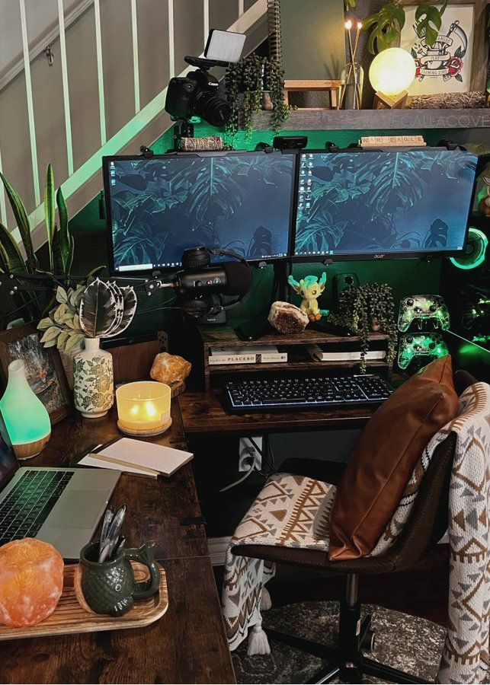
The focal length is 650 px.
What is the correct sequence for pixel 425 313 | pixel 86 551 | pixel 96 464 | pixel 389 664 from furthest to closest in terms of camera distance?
pixel 425 313 → pixel 389 664 → pixel 96 464 → pixel 86 551

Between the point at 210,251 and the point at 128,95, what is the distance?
0.97 metres

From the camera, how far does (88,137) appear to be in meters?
2.76

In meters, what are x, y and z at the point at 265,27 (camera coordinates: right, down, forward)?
(0.08, -1.20, 2.47)

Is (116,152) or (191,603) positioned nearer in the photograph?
(191,603)

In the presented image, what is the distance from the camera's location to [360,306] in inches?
93.2

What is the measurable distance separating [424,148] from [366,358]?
0.79m

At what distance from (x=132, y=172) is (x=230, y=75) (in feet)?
1.72

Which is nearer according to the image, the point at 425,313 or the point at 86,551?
the point at 86,551

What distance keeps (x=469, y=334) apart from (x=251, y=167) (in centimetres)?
107

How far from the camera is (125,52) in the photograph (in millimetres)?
2771

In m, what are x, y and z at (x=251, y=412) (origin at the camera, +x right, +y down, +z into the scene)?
(0.02, 0.22, 2.09)

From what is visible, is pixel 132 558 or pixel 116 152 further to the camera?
pixel 116 152

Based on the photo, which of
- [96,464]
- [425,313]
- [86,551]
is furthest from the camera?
[425,313]

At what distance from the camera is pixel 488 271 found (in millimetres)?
2461

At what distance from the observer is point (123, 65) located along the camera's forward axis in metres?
2.76

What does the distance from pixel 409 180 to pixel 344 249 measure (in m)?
0.34

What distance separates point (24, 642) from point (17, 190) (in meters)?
2.06

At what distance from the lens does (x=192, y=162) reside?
7.20 feet

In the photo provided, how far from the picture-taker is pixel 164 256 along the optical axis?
227cm

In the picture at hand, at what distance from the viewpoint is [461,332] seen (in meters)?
2.60

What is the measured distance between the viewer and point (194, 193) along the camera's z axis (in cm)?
223

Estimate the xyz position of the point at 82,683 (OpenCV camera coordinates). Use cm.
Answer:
(-24, 51, 98)
